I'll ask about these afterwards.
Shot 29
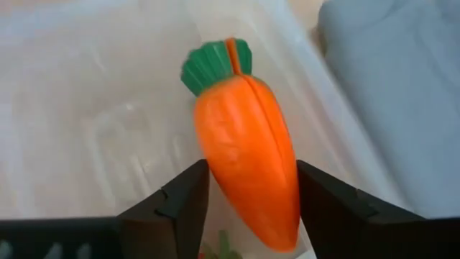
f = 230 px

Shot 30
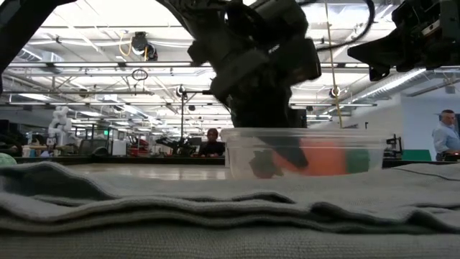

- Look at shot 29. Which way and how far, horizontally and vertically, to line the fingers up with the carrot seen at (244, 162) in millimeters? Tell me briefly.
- Shift it 5 millimetres to the left and 13 millimetres up.
